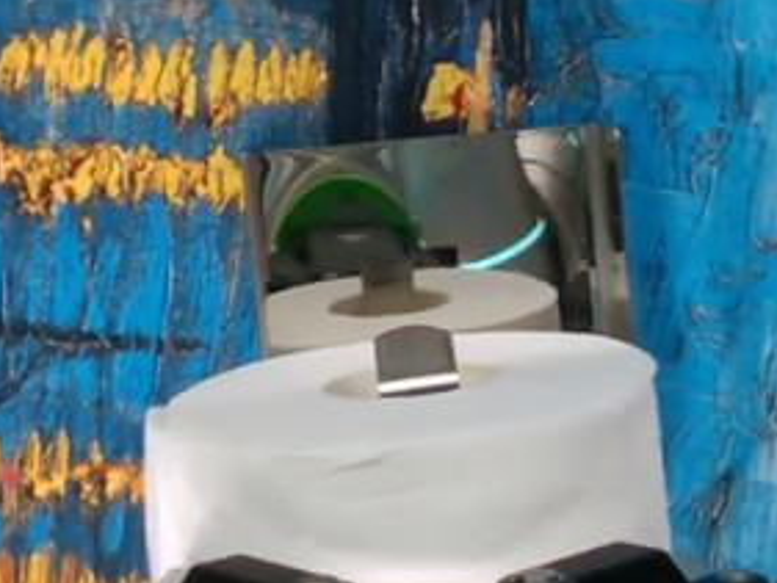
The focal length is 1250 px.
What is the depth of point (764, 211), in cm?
34.6
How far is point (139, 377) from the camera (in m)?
0.352
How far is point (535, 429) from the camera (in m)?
0.229
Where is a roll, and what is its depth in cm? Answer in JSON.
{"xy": [324, 313], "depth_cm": 34.8}
